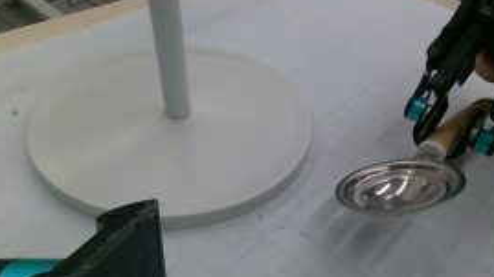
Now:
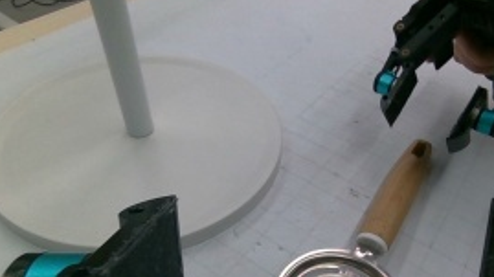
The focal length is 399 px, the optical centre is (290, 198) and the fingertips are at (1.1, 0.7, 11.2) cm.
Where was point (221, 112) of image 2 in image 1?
[256, 103]
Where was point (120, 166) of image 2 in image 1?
[156, 143]
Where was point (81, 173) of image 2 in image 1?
[120, 147]
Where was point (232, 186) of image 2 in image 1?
[259, 171]
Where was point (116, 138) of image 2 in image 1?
[155, 118]
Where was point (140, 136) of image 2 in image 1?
[177, 118]
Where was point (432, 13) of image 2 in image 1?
[460, 35]
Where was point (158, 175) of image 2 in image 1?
[191, 155]
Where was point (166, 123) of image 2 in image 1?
[203, 109]
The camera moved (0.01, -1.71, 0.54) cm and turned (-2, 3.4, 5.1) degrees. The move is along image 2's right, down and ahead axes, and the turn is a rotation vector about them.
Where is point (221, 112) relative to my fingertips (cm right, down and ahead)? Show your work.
Same point in image 1: (256, 103)
Lens distortion: small
Corrected for the turn = (256, 103) rotated by (2, -3.4, -5.1) degrees = (223, 92)
Shift in y = 92 − 112 = -20 px
Pixels from centre = 92 − 198 = -106 px
Depth = (focal length × move down − pixels from centre × move ahead) ÷ shift = (399 × (-1.71) − (-106) × 0.54) ÷ (-20) = (-682.29 − (-57.24)) ÷ (-20) = -625.05 ÷ (-20) = 31.3 cm
Right of the camera = (x − centre x) × depth ÷ focal length = (221 − 290) × 31.3 ÷ 399 = -5.4 cm
Down from the camera = (y − centre y) × depth ÷ focal length = (112 − 198) × 31.3 ÷ 399 = -6.7 cm
From the fingertips = (right, down, depth) − fingertips = (-5.4, -6.7, 31.3) − (1.1, 0.7, 11.2) = (-6.5, -7.4, 20.1) cm
Would closing now pinch that exact spot? no
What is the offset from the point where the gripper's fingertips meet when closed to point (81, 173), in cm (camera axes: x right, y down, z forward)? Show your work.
Same point in image 1: (120, 147)
Lens distortion: small
Corrected for the turn = (120, 147) rotated by (2, -3.4, -5.1) degrees = (86, 148)
Shift in y = 148 − 173 = -25 px
Pixels from centre = 148 − 198 = -50 px
Depth = (focal length × move down − pixels from centre × move ahead) ÷ shift = (399 × (-1.71) − (-50) × 0.54) ÷ (-25) = (-682.29 − (-27)) ÷ (-25) = -655.29 ÷ (-25) = 26.2 cm
Right of the camera = (x − centre x) × depth ÷ focal length = (81 − 290) × 26.2 ÷ 399 = -13.7 cm
Down from the camera = (y − centre y) × depth ÷ focal length = (173 − 198) × 26.2 ÷ 399 = -1.6 cm
From the fingertips = (right, down, depth) − fingertips = (-13.7, -1.6, 26.2) − (1.1, 0.7, 11.2) = (-14.8, -2.3, 15.0) cm
Would closing now pinch that exact spot? no
